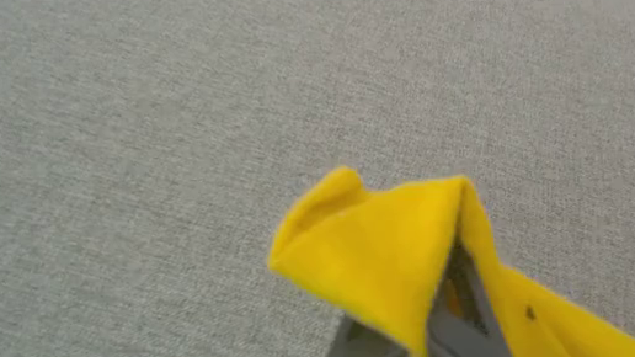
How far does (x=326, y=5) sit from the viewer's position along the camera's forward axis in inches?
10.63

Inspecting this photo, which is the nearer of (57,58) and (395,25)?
(57,58)

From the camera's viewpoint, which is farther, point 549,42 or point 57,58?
point 549,42

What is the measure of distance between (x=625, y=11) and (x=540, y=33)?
0.071m

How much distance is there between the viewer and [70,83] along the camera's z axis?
22.3 cm

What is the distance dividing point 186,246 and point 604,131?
0.163 m

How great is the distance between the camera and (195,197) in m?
0.192

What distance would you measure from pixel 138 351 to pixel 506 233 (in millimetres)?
111

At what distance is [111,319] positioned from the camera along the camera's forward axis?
0.166 metres

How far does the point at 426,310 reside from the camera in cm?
7.7

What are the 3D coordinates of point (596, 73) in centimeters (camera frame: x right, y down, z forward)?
(12.5, -4.8, 25.5)

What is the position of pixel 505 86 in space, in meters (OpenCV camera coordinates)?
(0.077, -0.038, 0.240)

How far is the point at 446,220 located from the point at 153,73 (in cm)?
16.7

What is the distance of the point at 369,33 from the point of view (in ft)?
0.846

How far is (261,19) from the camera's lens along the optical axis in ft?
0.845

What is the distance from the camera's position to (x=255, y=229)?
18.5 centimetres

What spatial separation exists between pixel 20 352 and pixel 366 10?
0.186m

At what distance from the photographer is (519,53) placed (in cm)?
26.0

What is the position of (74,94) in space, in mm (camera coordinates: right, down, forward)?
(-79, -28, 220)
